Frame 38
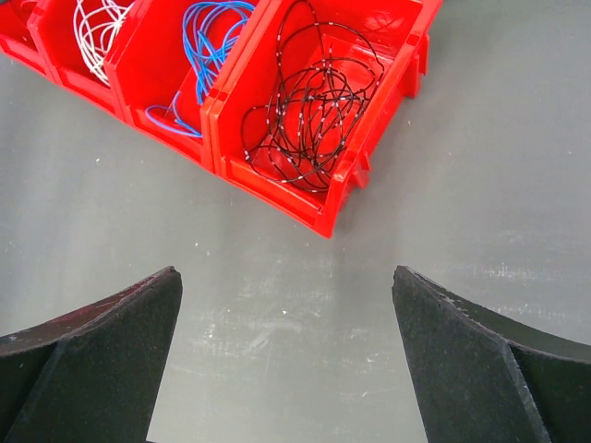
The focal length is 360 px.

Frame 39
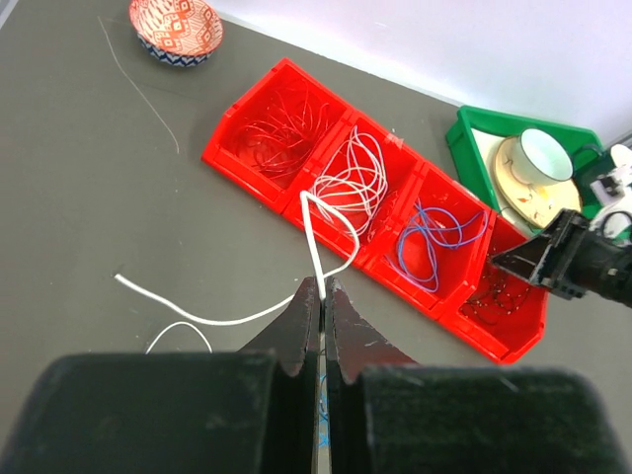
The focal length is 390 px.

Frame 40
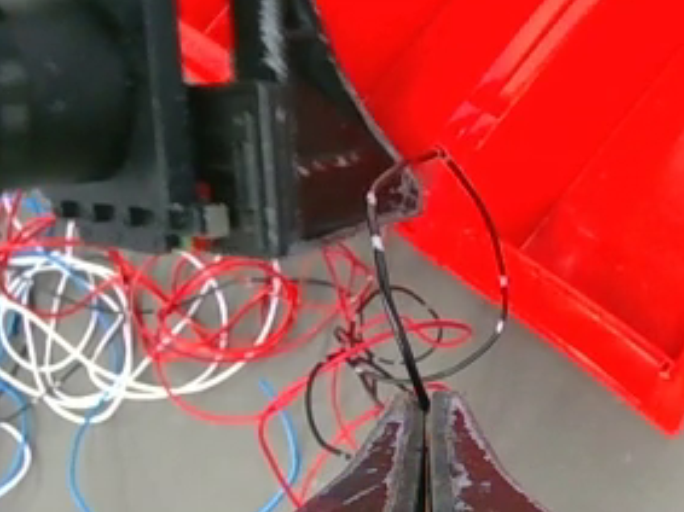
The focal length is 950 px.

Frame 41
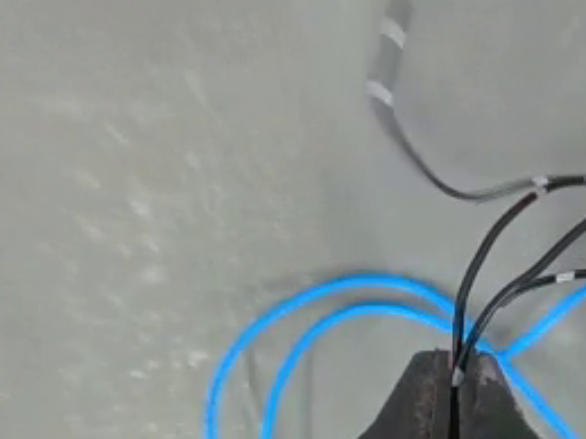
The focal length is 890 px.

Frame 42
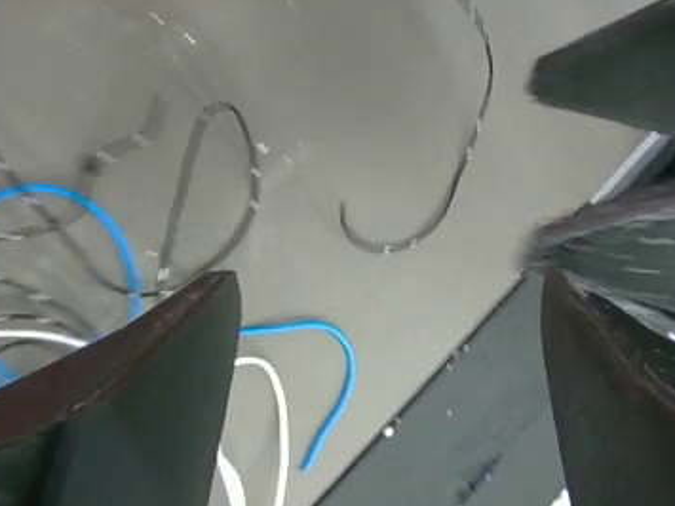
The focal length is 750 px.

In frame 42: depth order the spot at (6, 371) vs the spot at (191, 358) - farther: spot at (6, 371)
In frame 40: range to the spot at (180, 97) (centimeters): 27
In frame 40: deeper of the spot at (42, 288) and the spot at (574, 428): spot at (42, 288)
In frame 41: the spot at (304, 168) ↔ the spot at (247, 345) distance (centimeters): 5
